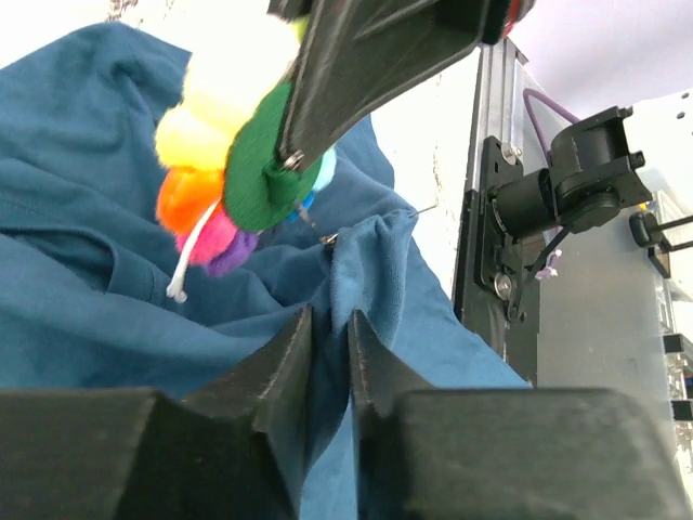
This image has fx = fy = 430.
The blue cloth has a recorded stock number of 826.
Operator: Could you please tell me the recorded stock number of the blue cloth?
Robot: The recorded stock number of the blue cloth is 826.
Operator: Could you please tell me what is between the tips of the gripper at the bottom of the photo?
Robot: A fold of blue fabric
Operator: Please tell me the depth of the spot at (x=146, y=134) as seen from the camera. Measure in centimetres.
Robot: 23.5
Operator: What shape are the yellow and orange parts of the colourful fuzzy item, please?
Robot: Round, like pom-poms
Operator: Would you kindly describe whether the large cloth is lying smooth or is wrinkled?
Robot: The cloth is wrinkled and bunched up.
